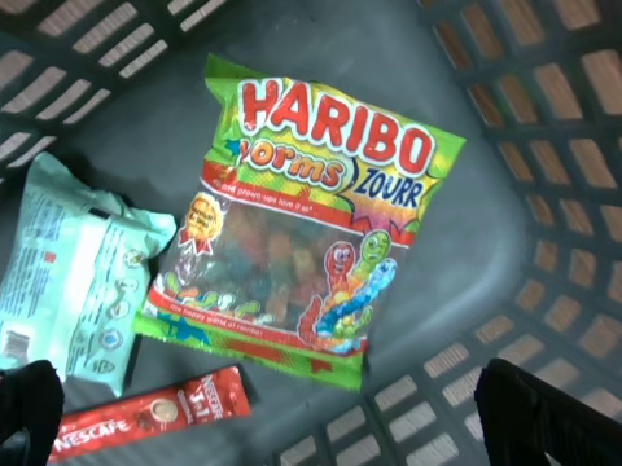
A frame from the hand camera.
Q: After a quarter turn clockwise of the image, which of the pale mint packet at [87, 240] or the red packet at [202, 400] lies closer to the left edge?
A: the red packet
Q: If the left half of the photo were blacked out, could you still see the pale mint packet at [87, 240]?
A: no
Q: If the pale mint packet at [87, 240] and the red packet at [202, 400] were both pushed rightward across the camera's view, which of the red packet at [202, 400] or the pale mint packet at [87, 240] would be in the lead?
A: the red packet
